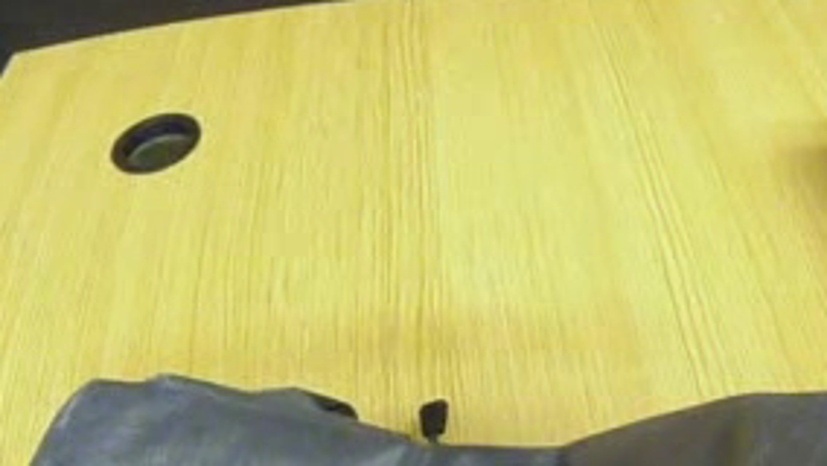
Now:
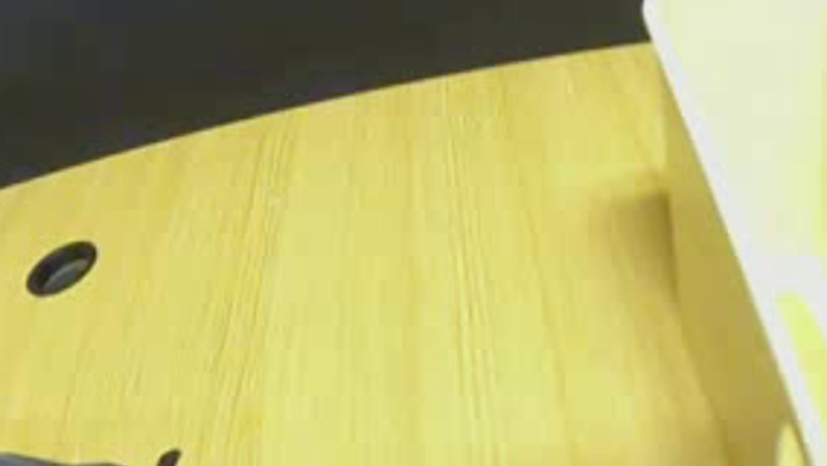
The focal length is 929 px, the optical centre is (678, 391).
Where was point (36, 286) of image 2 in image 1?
[123, 162]
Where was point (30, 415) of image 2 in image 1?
[144, 315]
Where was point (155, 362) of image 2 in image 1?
[303, 265]
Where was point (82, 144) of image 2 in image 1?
[168, 4]
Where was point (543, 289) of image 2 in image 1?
[743, 233]
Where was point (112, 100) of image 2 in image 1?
out of view
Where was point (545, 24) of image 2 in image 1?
out of view
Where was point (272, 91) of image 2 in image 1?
out of view
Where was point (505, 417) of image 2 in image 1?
[729, 365]
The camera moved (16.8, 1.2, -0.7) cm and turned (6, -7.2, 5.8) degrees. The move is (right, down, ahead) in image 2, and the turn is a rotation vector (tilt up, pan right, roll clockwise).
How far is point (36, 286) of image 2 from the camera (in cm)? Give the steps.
Same point in image 1: (123, 162)
Lens distortion: too large to triangulate
Depth by eye ≈ 54.9 cm
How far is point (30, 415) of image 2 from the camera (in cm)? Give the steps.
Same point in image 1: (144, 315)
Lens distortion: too large to triangulate
Depth by eye ≈ 46.5 cm
